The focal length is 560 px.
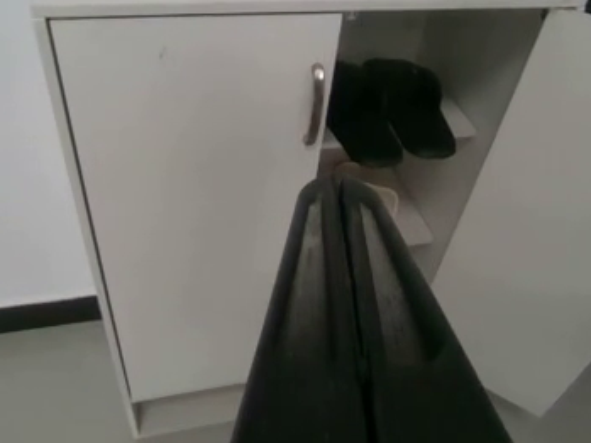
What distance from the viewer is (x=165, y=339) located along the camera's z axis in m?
0.767

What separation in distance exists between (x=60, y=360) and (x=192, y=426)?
0.293 metres

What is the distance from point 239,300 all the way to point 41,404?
0.516 metres

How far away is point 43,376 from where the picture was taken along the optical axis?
1041 mm

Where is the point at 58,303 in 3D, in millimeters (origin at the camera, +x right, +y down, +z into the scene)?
(-463, 160, 1073)

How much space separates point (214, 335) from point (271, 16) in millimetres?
481

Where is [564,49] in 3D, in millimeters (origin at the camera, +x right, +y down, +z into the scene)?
(288, -184, 589)

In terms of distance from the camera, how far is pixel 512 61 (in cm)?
65.8

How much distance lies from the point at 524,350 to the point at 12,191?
848 mm

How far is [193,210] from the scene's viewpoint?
0.608m

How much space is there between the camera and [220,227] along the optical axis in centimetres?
64.1

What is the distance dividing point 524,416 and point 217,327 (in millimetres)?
706

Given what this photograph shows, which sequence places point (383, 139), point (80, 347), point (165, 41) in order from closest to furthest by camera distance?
point (165, 41), point (383, 139), point (80, 347)

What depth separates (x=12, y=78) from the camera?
0.749 meters

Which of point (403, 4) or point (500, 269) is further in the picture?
point (500, 269)

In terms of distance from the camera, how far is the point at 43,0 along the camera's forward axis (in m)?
0.414

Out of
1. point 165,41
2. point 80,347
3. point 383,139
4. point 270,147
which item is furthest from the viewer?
point 80,347

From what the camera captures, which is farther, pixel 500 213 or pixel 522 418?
pixel 522 418

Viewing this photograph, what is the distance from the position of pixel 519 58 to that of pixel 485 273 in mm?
319

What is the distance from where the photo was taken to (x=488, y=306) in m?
0.854

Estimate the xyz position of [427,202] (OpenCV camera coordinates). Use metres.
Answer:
(0.217, -0.032, 0.916)

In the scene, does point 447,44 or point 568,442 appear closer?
point 447,44

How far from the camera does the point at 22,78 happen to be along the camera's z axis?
0.753 m
